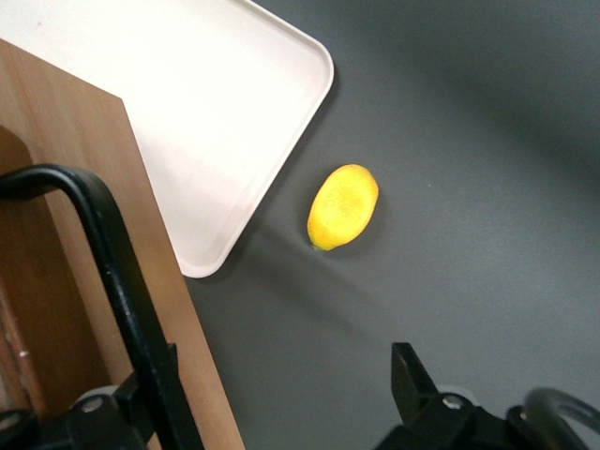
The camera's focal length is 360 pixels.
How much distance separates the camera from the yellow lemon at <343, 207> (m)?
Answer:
Somewhere near 0.324 m.
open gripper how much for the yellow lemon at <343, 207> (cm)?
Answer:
It measures about 5.2 cm.
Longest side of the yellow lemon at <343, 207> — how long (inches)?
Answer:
I'd say 3.4 in.
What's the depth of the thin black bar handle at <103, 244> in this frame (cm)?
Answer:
Maybe 10.8 cm.
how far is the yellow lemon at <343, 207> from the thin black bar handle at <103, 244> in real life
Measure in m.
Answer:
Roughly 0.237 m.
